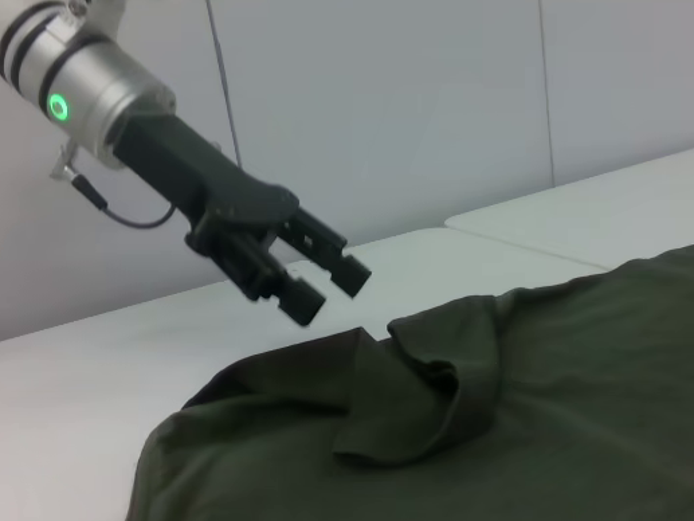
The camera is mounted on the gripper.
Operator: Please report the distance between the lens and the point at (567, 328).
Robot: 56.5 centimetres
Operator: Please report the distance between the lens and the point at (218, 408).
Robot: 50.2 centimetres
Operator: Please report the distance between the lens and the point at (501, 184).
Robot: 99.9 centimetres
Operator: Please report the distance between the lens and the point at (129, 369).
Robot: 63.2 centimetres
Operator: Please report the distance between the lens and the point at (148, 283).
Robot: 84.2 centimetres
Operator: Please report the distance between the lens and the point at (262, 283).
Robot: 50.2 centimetres
